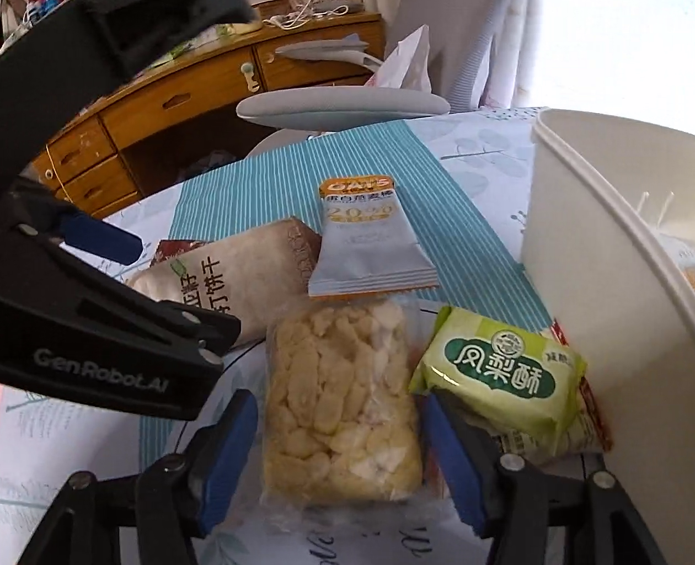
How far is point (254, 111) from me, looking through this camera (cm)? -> 30.9
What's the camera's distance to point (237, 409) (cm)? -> 9.9
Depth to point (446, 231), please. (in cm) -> 20.7
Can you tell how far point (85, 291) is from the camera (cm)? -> 6.8
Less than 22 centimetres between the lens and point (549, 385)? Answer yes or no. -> yes
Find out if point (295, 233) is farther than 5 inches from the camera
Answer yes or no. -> yes
